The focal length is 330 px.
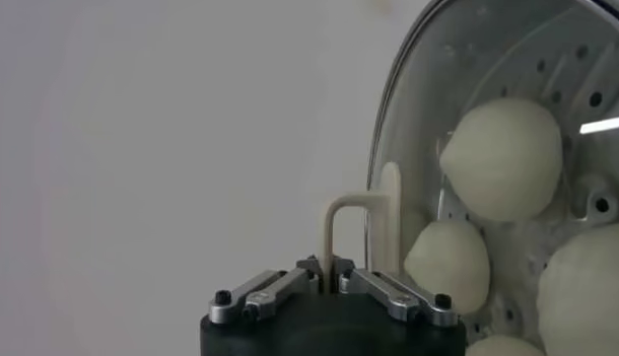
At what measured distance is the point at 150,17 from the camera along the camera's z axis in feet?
1.59

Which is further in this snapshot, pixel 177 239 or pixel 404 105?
pixel 177 239

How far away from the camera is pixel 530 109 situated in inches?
7.59

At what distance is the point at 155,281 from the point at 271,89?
0.33 meters

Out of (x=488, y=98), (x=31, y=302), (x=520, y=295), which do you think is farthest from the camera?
(x=31, y=302)

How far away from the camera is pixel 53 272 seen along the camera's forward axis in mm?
470

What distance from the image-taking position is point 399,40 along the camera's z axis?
0.52m

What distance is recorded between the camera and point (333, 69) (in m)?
0.52

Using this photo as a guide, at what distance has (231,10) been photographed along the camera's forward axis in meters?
0.50

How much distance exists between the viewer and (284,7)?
1.671 ft

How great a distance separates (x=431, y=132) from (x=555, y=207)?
0.11 meters

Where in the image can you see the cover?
(392, 211)

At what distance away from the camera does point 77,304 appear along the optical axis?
474mm

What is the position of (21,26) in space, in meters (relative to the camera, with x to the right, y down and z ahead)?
(-0.394, -0.207, 0.457)

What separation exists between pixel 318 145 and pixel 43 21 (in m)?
0.42

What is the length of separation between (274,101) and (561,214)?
0.40m

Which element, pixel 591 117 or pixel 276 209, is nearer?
pixel 591 117

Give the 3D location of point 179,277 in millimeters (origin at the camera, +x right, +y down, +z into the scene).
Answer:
(-194, 148, 495)
